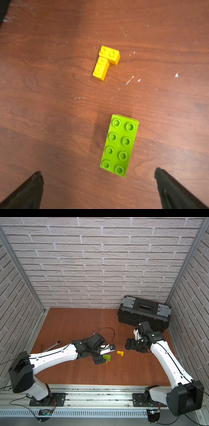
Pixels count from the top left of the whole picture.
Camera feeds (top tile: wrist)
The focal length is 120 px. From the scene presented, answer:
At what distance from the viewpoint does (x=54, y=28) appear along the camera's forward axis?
0.24m

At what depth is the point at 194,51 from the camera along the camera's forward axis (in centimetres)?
18.0

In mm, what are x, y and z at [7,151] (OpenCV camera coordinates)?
(-232, 105, 267)

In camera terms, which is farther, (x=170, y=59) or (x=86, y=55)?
(x=86, y=55)

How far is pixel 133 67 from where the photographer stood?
200 millimetres

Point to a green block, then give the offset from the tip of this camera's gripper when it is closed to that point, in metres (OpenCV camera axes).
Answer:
[119,144], offset (0.020, -0.009, 0.042)

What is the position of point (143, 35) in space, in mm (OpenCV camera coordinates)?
(64, -106, 198)

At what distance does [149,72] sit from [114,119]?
105mm

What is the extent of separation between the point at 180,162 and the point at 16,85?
0.35 meters

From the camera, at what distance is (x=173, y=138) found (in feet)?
0.60

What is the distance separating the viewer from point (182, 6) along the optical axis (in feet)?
0.61

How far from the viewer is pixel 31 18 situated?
0.858 feet

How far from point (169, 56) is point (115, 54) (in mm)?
84

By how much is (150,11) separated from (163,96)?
133 millimetres

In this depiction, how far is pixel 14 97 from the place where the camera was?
266 millimetres

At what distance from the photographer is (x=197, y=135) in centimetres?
17.4

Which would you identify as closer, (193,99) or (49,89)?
(193,99)
